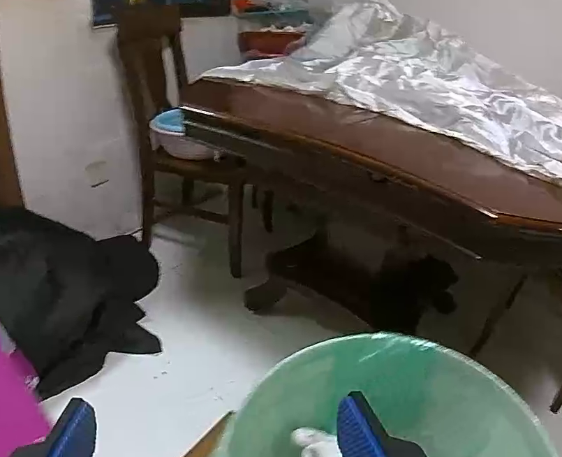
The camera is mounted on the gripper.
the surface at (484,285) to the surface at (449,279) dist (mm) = 352
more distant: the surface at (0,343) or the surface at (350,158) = surface at (350,158)
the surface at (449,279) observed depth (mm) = 1372
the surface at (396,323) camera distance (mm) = 1111
